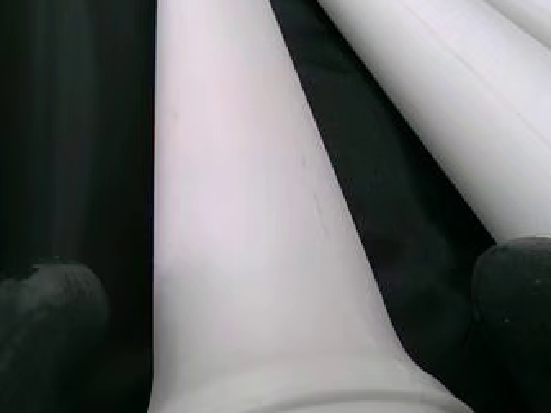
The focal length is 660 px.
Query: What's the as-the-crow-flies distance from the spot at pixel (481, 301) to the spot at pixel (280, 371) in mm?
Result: 39
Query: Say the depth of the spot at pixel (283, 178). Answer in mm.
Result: 118
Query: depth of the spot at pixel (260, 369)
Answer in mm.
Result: 82
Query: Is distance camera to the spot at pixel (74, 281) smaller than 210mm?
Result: yep
